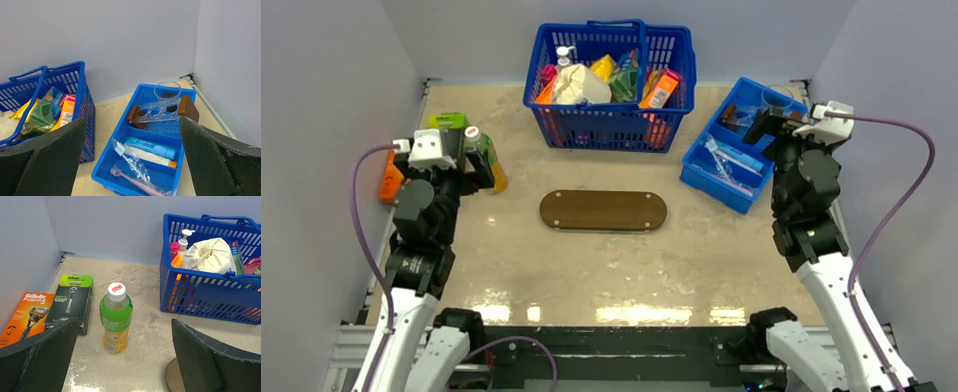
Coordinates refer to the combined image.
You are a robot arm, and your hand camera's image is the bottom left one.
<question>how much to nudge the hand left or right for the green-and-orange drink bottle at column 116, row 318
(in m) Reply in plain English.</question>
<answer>The off-center distance of the green-and-orange drink bottle at column 116, row 318 from the gripper centerline is 0.022 m left.</answer>
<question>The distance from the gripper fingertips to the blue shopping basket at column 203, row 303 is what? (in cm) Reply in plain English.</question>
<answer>From the fingertips, the distance to the blue shopping basket at column 203, row 303 comes to 35.6 cm.</answer>
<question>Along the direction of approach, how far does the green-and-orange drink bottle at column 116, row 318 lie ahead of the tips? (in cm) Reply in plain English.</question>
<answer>The forward offset of the green-and-orange drink bottle at column 116, row 318 from the gripper's fingertips along the gripper's axis is 7.6 cm.</answer>
